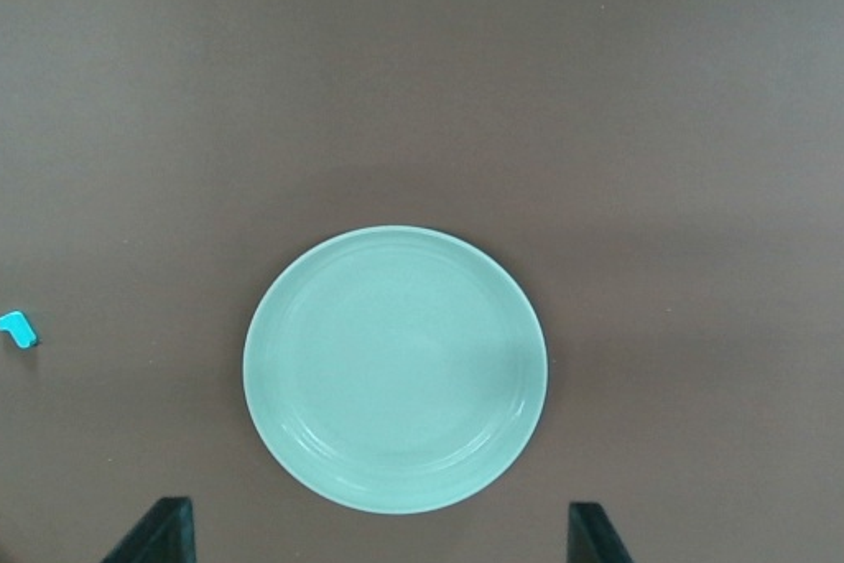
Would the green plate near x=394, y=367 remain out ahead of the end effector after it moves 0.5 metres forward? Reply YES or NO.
NO
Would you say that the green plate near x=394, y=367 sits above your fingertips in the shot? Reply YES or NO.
YES
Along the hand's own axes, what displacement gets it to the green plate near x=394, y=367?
left by 0.010 metres, down by 0.030 metres, forward by 0.274 metres
